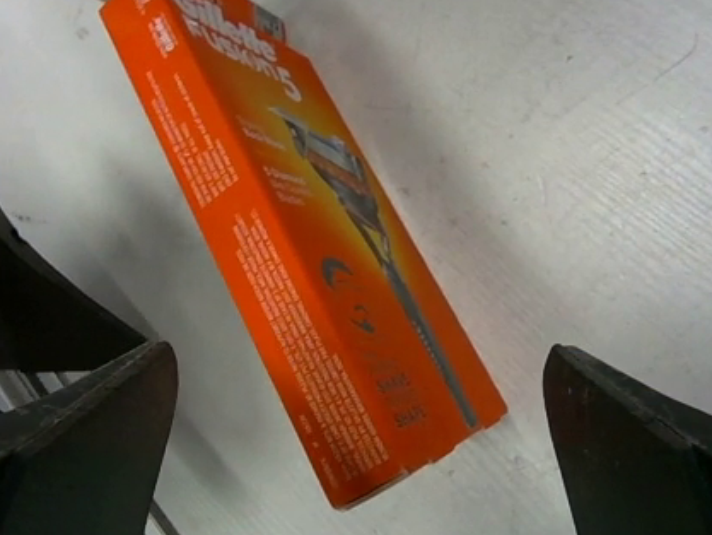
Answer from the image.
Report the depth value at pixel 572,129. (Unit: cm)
24.7
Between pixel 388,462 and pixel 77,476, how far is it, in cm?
8.3
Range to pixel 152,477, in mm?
136
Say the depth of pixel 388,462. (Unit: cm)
16.6
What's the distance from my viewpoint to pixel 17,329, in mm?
294
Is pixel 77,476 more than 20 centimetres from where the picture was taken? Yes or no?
no
